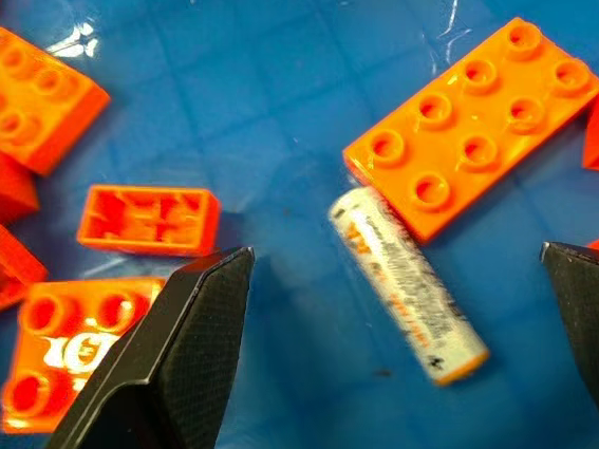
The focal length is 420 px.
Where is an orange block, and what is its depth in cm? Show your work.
Location: (475, 125)
Edge pixels: (436, 78), (511, 168)
Size in the image = √((511 − 436)² + (168 − 78)²) = 117 px
Physical size ≈ 3.2 cm
Depth = focal length × physical size ÷ size in the image = 420 × 3.2 ÷ 117 = 11.5 cm
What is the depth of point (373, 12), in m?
0.135
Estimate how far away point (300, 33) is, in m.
0.135
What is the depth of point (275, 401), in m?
0.098
